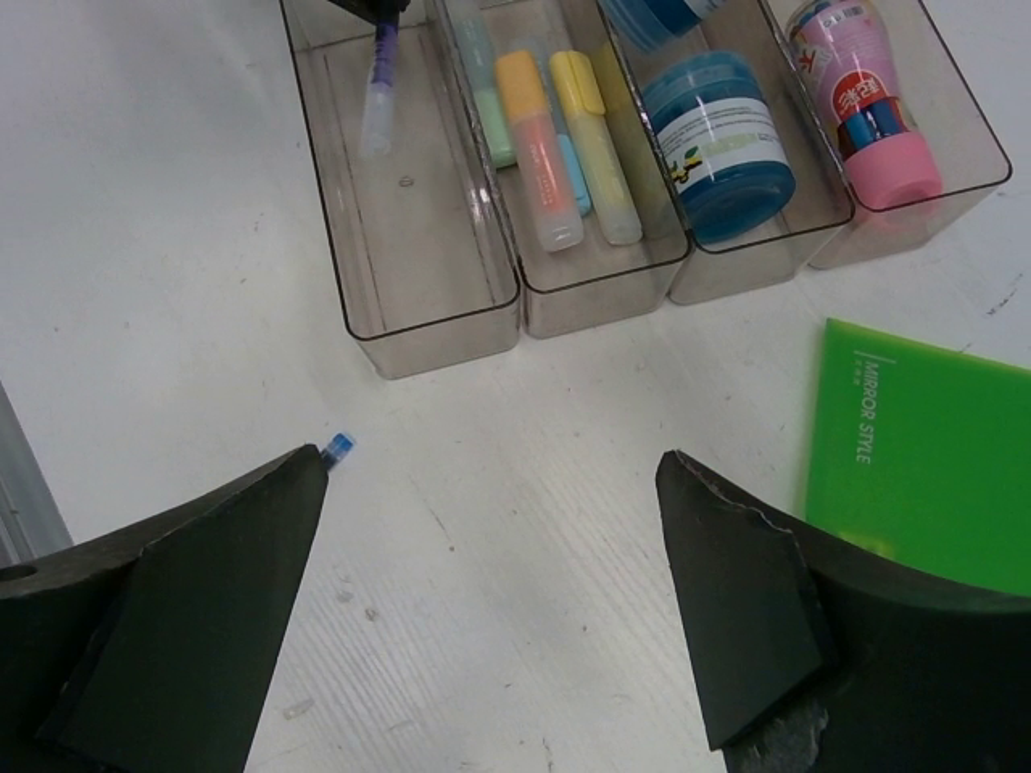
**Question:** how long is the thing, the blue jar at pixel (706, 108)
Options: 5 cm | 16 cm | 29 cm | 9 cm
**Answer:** 9 cm

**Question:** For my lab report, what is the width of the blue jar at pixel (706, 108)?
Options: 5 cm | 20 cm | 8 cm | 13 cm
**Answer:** 5 cm

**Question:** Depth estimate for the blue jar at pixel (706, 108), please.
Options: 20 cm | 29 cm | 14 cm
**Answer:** 29 cm

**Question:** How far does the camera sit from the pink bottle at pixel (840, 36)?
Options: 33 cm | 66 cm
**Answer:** 33 cm

